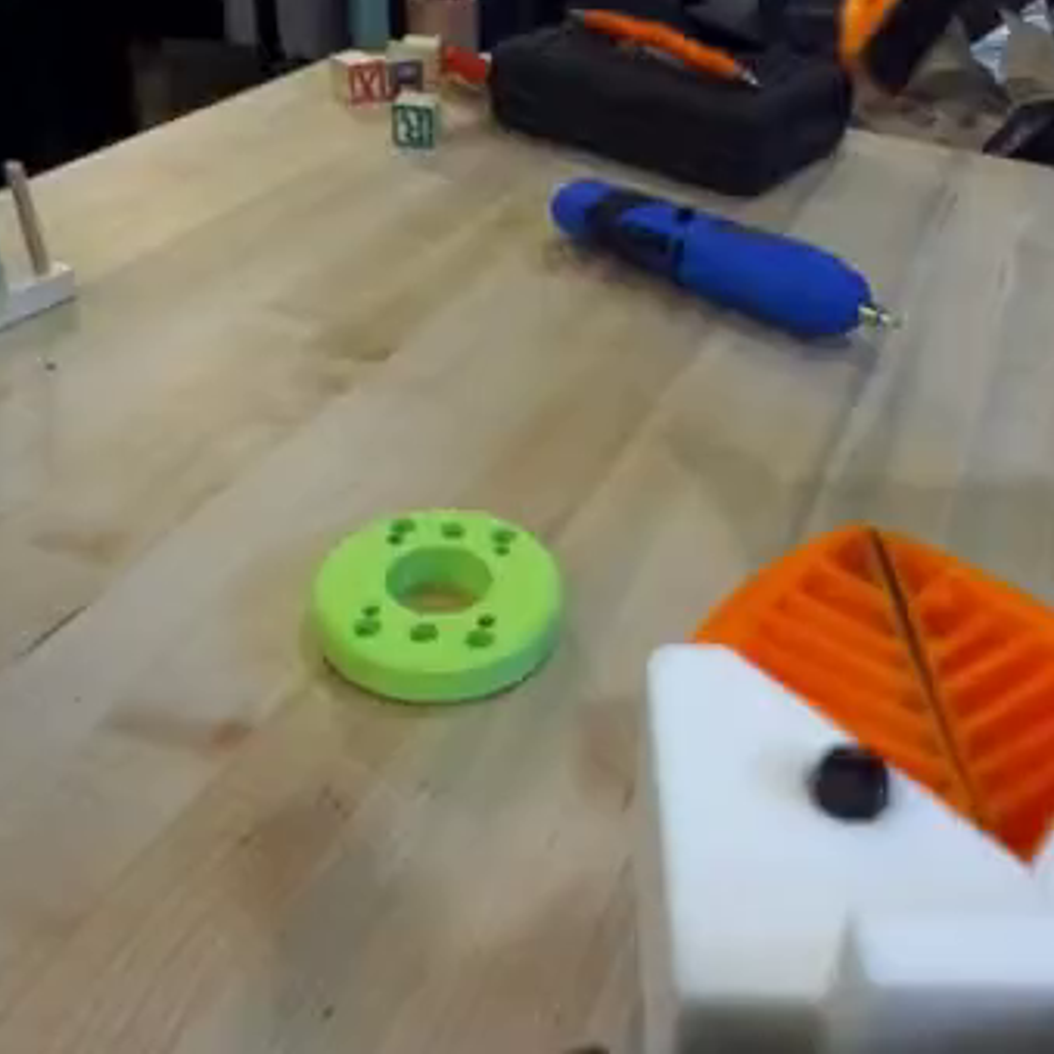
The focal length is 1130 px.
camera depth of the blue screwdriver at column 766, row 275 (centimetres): 61
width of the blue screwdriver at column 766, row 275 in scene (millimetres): 44
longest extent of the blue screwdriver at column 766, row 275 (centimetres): 21
